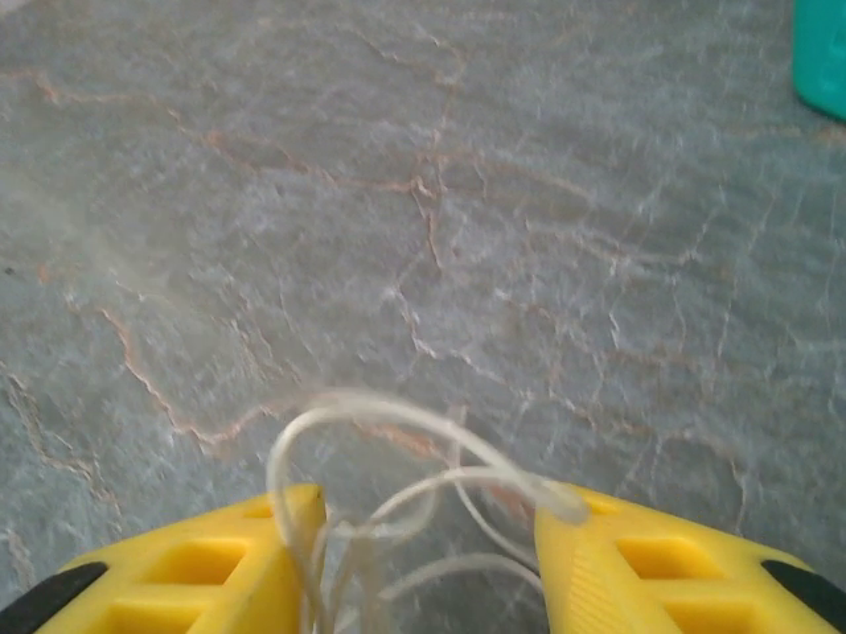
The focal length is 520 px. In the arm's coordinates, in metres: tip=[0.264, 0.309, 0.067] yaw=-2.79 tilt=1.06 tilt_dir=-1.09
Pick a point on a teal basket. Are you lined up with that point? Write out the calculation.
Teal basket: at (826, 60)
Where the gripper would land, going straight down: (474, 553)
Offset right in the picture ≈ 0.124 m
Offset up in the picture ≈ 0.134 m
Picture right, in the arm's axes = (cos(yaw), sin(yaw)) = (cos(-2.79), sin(-2.79)) = (-0.939, -0.344)
Picture up, in the arm's axes = (-sin(yaw), cos(yaw)) = (0.344, -0.939)
Move = offset right × picture right + offset up × picture up = 0.124 × (-0.939, -0.344) + 0.134 × (0.344, -0.939) = (-0.070, -0.168) m
Goal = tip + move = (0.264, 0.309) + (-0.070, -0.168) = (0.194, 0.141) m
Length of the move = √((-0.070)² + (-0.168)²) = 0.182 m
Lined up (within 0.02 m)? 0.182 ≥ 0.02, so no
